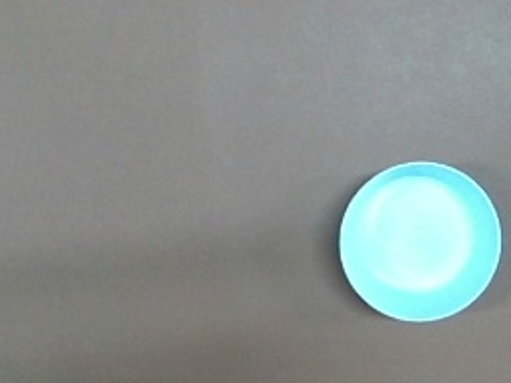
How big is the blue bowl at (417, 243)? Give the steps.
True size ≈ 12.4 cm
Edges: (337, 242), (501, 242)
Size in pixels = 501 - 337 = 164 px
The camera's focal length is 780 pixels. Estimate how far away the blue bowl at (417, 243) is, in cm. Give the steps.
Distance = focal length · true size / size in pixels = 780 · 12.4 / 164 = 59.0 cm
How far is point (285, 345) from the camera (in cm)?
63.3
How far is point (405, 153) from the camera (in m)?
0.608
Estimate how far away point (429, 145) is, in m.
0.606
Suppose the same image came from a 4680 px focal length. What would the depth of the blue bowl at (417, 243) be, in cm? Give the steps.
Distance = focal length · true size / size in pixels = 4680 · 12.4 / 164 = 353.9 cm
